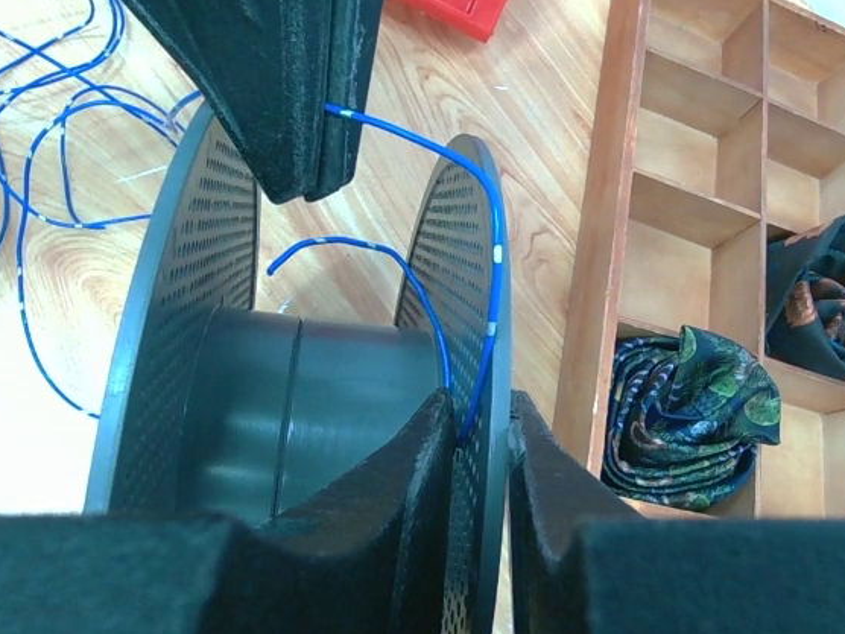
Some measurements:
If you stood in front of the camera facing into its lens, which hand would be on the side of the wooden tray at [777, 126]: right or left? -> left
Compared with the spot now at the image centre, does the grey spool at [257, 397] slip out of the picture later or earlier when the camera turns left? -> later
